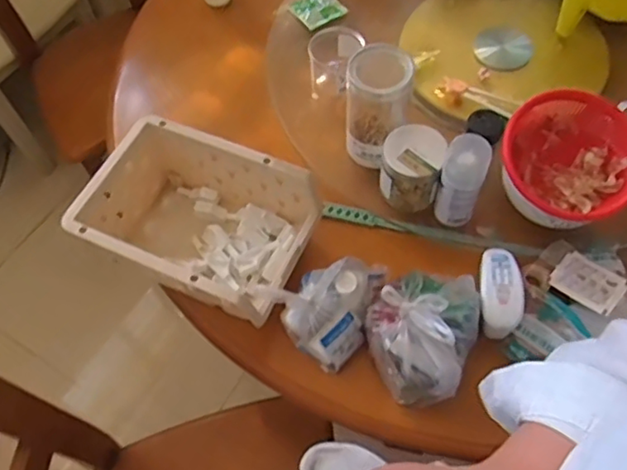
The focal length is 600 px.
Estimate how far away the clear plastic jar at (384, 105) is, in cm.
81.1
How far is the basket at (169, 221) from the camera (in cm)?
80.2
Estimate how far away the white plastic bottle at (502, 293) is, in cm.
73.9
